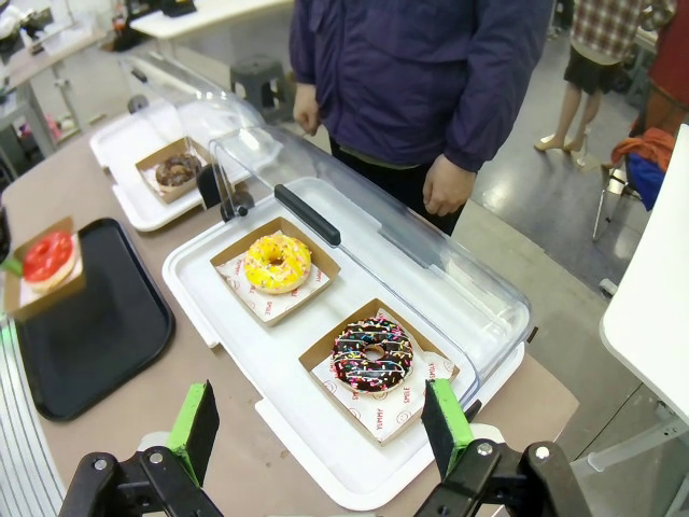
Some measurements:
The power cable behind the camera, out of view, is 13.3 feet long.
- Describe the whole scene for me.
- A robot gripper with green-tipped fingers reaches toward a table set with donuts in small cardboard trays, some of them in white display cases with clear covers. A black tray sits on the left of the table, and a person in a dark purple-blue jacket stands on the far side. Other people, tables and stools can be seen in the room behind.
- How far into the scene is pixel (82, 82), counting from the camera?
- roughly 268.9 cm
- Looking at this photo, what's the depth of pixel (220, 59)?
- roughly 294.6 cm
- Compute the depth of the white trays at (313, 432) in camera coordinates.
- roughly 41.4 cm
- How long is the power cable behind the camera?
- 13.3 feet
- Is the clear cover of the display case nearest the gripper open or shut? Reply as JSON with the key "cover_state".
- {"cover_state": "open"}
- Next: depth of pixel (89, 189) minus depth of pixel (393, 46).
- roughly 19.8 cm
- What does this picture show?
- It shows a gripper's view of decorated donuts on a table, with a person in a dark jacket standing across from it.
